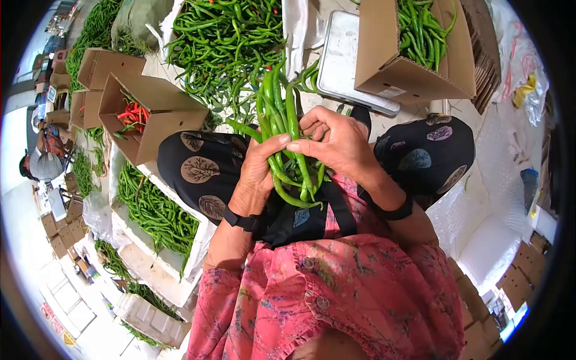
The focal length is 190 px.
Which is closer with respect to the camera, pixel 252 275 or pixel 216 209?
pixel 252 275

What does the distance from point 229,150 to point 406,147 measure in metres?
0.360

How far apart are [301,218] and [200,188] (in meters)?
0.194

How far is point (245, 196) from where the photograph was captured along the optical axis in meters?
0.311

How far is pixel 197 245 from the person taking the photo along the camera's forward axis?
0.571m

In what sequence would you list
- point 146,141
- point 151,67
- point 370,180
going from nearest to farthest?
point 370,180
point 146,141
point 151,67

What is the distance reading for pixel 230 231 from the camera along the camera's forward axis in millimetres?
312

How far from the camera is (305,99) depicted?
2.046ft

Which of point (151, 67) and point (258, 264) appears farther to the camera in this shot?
point (151, 67)

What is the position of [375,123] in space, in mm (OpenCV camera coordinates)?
(345, -168, 602)

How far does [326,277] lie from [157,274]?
129.1 cm

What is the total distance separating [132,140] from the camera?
51.5 cm

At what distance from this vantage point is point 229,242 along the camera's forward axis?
0.312 m

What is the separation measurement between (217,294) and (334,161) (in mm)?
257

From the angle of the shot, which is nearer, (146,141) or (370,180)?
(370,180)

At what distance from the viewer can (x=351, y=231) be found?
291 millimetres

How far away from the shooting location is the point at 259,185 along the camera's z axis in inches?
12.08

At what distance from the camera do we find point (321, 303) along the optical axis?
149mm

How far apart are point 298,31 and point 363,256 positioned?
0.637 m

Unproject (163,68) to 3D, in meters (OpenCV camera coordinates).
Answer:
(-0.590, -0.509, 0.684)

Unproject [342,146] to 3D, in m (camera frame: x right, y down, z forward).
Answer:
(0.077, -0.030, 0.224)

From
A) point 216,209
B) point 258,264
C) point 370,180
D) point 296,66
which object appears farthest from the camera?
point 296,66

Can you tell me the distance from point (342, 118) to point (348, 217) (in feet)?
0.593
